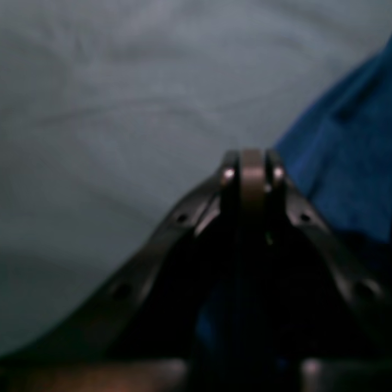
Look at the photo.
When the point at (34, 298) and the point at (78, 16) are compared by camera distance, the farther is the point at (78, 16).
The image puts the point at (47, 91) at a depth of ten inches.
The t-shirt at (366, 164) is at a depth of seven inches.
